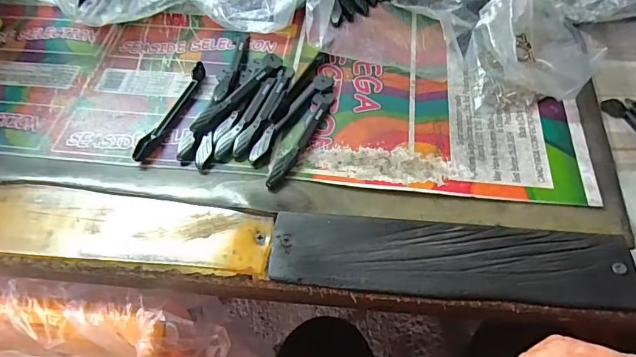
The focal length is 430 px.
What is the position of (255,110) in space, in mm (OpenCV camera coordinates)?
(-51, -55, 354)

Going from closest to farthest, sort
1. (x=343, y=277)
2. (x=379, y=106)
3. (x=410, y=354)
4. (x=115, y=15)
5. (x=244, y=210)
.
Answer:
(x=343, y=277) < (x=244, y=210) < (x=379, y=106) < (x=115, y=15) < (x=410, y=354)

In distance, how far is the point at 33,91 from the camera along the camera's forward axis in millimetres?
389

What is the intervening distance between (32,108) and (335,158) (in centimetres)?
26.8

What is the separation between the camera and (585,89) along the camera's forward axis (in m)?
0.368

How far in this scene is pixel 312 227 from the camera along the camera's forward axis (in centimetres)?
29.1

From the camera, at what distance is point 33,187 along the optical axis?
1.075 feet

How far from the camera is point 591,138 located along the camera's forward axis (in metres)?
0.337

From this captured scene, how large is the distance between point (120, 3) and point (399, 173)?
0.304 meters

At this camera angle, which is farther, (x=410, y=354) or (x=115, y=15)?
(x=410, y=354)

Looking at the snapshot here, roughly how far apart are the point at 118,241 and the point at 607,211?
33.7 centimetres

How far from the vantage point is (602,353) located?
185 millimetres

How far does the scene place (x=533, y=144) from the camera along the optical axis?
1.098 ft

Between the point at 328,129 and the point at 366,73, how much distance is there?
0.241 feet

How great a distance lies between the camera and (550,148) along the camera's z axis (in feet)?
1.090

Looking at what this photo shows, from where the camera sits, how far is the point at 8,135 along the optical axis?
1.176 ft

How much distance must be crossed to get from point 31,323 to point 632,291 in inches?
19.64

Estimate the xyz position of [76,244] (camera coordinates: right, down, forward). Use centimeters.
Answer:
(-16.6, 4.5, 29.9)

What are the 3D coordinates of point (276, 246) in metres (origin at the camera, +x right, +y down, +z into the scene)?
(-0.027, 0.045, 0.286)

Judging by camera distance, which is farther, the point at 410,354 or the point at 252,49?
the point at 410,354

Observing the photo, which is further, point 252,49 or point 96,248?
point 252,49

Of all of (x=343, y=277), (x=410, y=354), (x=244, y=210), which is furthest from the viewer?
(x=410, y=354)

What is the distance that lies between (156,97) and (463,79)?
0.267 metres
